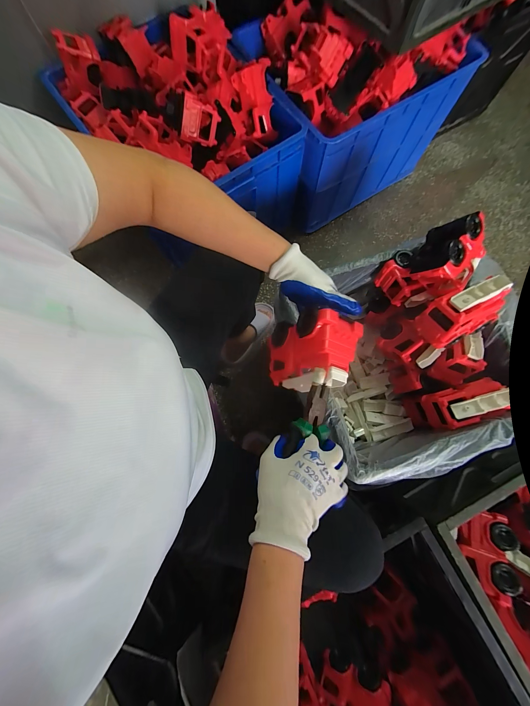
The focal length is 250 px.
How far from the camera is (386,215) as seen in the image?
3.307 ft

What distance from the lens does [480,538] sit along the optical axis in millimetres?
506

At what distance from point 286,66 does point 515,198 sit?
1.041 metres

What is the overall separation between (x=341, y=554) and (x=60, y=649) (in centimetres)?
37.3

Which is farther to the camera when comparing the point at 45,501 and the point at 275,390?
the point at 275,390

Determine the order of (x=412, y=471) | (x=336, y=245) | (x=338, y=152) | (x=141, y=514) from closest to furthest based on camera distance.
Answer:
1. (x=141, y=514)
2. (x=412, y=471)
3. (x=338, y=152)
4. (x=336, y=245)

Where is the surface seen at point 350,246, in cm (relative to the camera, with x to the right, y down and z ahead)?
(33.7, -42.3, 97.2)

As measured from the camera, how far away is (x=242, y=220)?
31.5 centimetres

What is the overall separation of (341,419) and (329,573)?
0.235 metres

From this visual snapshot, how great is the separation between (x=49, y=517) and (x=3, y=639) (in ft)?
0.156

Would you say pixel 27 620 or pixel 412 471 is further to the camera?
pixel 412 471

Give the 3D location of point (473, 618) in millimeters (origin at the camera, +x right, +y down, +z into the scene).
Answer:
(337, 429, 396)

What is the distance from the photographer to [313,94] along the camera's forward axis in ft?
2.140

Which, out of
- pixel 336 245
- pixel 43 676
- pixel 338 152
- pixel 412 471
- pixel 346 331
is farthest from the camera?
pixel 336 245

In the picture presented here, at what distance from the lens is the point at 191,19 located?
2.006ft

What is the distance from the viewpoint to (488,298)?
0.448 metres

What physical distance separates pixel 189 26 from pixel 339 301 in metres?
0.840

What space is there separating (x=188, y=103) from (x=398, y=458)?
2.771 feet

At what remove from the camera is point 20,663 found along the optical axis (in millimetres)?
115

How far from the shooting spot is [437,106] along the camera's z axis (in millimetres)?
764

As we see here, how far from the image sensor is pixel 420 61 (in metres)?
0.648

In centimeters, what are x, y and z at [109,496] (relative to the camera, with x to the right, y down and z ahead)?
(-11.3, 10.4, 17.8)

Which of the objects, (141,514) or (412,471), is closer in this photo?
(141,514)
